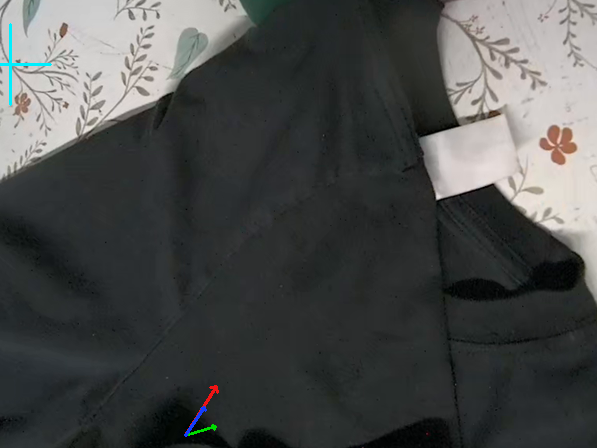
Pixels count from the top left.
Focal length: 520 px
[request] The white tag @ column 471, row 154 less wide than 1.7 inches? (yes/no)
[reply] Yes
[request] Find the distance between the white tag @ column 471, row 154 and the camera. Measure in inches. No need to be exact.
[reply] 10 inches
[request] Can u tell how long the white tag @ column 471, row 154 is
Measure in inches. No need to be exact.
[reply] 2 inches
